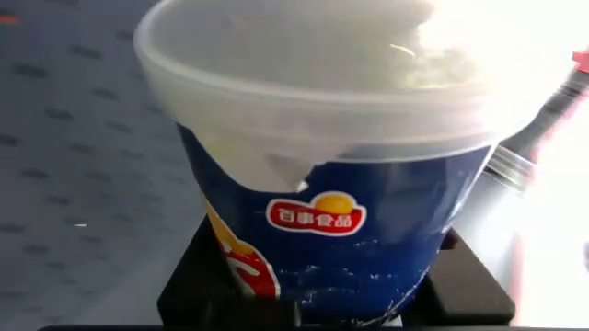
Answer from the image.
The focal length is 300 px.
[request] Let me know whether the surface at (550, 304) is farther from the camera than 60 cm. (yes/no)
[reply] no
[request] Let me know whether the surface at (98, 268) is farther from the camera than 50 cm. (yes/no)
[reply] no
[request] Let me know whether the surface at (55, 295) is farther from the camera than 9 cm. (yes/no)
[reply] yes
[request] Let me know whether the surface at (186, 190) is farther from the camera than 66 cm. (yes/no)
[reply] no
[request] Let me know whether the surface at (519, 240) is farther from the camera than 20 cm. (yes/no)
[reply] yes
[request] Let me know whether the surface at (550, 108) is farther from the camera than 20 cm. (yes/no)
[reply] yes
